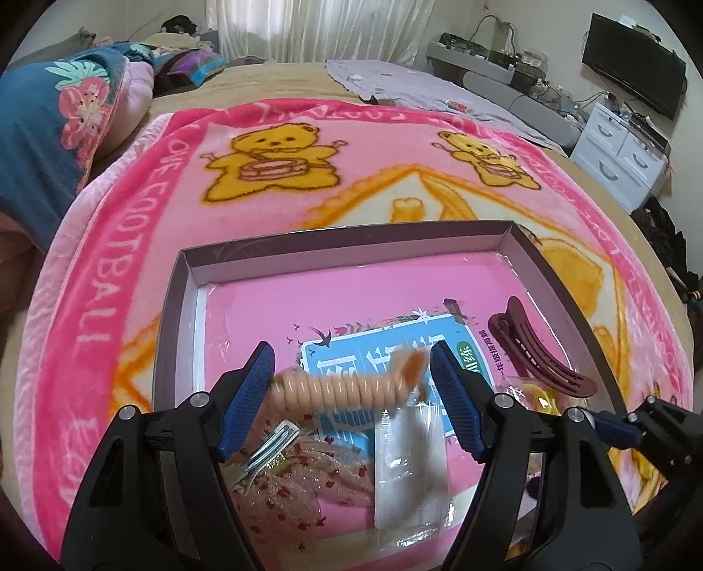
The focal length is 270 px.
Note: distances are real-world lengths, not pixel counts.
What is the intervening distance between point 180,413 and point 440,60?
9.751ft

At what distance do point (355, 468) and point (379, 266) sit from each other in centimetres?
15.5

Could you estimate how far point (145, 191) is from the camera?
0.262 m

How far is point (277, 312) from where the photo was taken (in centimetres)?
18.7

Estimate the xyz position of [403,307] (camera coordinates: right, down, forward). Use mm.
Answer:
(39, 20, 200)

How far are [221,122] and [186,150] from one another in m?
0.089

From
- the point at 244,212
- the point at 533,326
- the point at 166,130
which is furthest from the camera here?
the point at 166,130

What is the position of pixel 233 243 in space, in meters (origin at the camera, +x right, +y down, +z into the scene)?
(-0.083, -0.026, 0.178)

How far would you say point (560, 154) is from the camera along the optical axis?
0.662 meters

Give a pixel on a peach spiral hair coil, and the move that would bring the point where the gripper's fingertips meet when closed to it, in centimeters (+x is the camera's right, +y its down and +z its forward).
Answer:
[347,389], offset (-0.1, 1.5, -1.3)

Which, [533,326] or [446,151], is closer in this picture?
[533,326]

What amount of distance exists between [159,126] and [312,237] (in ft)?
1.383

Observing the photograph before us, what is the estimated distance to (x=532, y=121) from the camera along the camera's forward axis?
1265mm

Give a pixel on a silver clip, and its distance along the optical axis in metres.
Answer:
(273, 447), 0.104 metres

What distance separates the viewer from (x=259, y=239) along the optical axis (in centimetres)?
18.3

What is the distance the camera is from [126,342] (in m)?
0.152

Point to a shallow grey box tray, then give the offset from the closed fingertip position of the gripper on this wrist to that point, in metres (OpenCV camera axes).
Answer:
[352, 237], offset (0.001, -0.067, 0.074)

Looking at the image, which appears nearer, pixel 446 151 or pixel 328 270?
pixel 328 270

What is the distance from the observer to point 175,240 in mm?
221

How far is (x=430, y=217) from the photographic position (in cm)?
28.0

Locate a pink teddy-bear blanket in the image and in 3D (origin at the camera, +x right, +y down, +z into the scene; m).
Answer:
[132, 264], at (-0.209, -0.015, 0.197)
